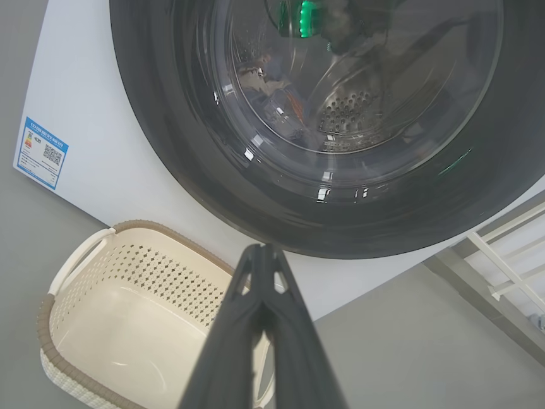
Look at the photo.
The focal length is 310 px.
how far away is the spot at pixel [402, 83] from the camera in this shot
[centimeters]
About 37.8 centimeters.

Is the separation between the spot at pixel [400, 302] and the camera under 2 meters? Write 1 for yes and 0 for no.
1

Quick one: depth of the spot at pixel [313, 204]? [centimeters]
About 40.6 centimeters.

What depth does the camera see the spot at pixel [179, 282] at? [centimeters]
About 51.4 centimeters.

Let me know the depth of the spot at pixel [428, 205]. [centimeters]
About 37.4 centimeters.

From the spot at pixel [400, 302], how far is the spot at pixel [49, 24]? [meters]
About 1.191 meters.

